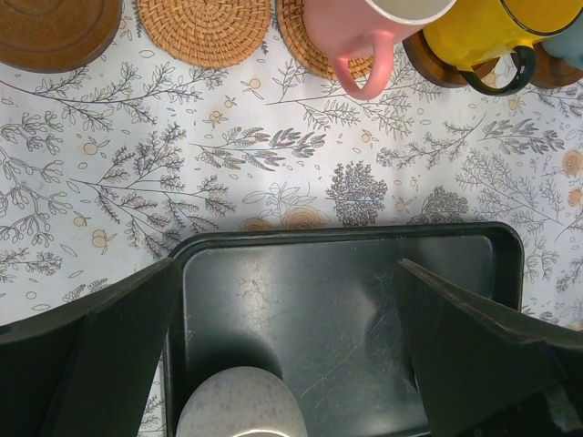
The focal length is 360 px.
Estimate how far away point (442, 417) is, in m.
0.105
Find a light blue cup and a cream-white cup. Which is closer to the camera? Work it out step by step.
Light blue cup: at (566, 45), depth ≈ 32.5 cm
Cream-white cup: at (243, 401), depth ≈ 24.0 cm
Comparison: 24.0 < 32.5
Closer: cream-white cup
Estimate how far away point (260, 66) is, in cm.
28.5
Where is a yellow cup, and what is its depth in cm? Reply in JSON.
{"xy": [478, 31], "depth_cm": 26.0}
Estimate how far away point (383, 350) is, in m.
0.344
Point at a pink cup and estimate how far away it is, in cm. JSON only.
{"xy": [349, 29], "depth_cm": 22.5}
